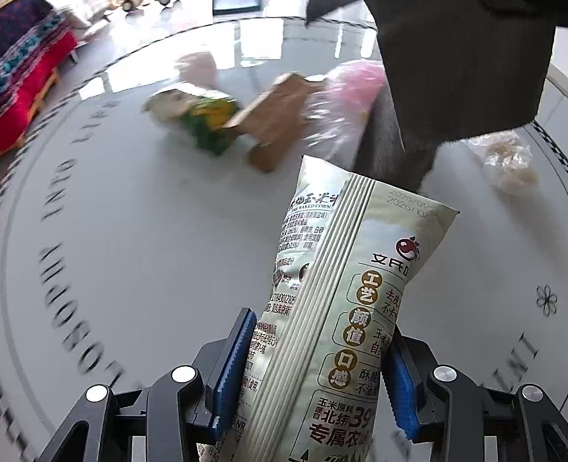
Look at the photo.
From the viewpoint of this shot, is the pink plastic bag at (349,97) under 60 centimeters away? yep
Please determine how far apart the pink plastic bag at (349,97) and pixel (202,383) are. 25.1 centimeters
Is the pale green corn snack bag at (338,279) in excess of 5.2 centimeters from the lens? yep
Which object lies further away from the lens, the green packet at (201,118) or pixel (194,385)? the green packet at (201,118)
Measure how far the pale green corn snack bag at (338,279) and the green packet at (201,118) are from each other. 20.8 centimeters
